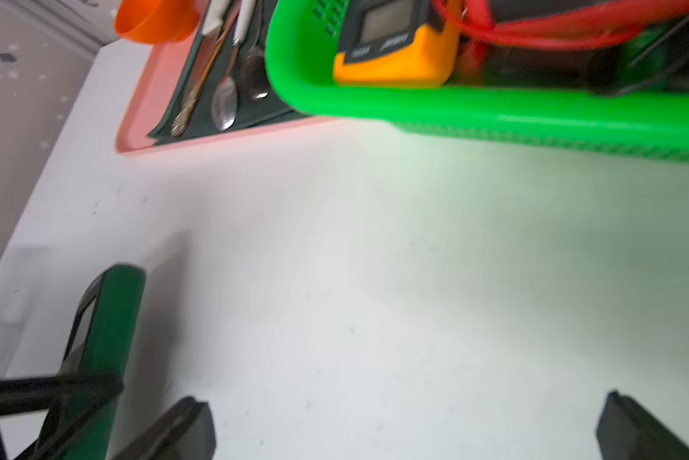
Question: To point the jaws dead-on at the multimeter located at (397, 41), how much should they move horizontally and vertically in the tool frame? Roughly is fine. Use a full sentence.
Answer: In its own frame, the gripper should go toward the multimeter located at (397, 41) by 0.00 m to the left and 0.06 m up.

Question: Along the approach direction, how far is the multimeter located at (397, 41) past the fingertips? Roughly is fine. Use a full sentence.
Answer: In the pointing direction, the distance still to close between the jaws and the multimeter located at (397, 41) is 0.15 m.

